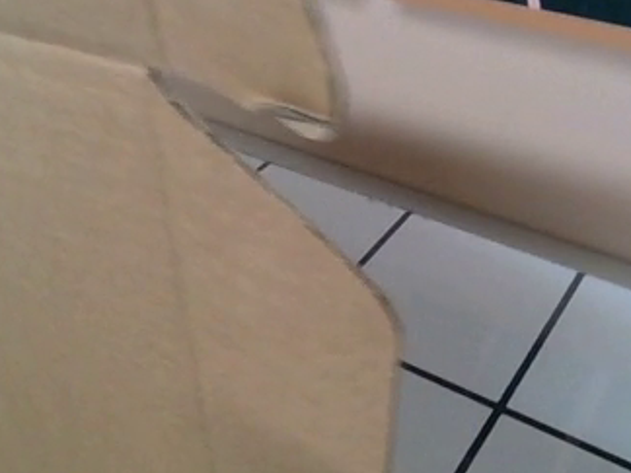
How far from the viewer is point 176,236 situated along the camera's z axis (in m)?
0.136

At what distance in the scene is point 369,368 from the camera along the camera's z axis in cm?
12.0

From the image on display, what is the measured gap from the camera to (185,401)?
164 millimetres

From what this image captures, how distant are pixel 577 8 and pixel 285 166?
19.7cm

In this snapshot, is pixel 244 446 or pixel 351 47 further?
pixel 351 47

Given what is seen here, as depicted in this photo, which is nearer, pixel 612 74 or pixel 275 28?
pixel 275 28

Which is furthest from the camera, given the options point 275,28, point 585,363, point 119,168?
point 585,363

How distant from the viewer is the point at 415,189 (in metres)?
0.448

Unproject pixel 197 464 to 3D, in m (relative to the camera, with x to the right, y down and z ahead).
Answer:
(-0.026, 0.051, 0.175)

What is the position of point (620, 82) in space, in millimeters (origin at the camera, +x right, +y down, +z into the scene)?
(145, -73, 356)

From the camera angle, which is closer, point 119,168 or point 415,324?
point 119,168

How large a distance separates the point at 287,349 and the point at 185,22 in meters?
0.057

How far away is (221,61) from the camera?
10.3cm

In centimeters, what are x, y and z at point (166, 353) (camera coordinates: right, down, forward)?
(-3.0, 2.4, 15.8)

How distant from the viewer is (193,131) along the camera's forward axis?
0.120 m

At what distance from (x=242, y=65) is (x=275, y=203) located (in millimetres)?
24

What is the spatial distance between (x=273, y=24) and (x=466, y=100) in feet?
1.104

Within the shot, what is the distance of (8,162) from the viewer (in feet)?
0.500

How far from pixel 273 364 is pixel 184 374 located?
0.029 meters

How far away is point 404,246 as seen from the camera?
1.332 ft

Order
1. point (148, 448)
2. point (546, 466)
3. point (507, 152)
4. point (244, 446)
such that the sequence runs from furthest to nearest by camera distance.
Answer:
point (507, 152) → point (546, 466) → point (148, 448) → point (244, 446)

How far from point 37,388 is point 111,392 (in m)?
0.033

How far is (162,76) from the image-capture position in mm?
120
